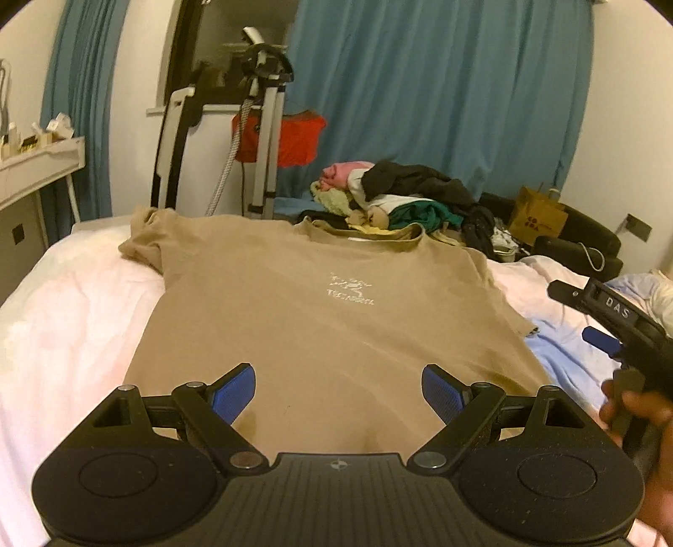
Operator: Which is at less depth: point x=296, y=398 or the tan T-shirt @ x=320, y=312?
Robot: point x=296, y=398
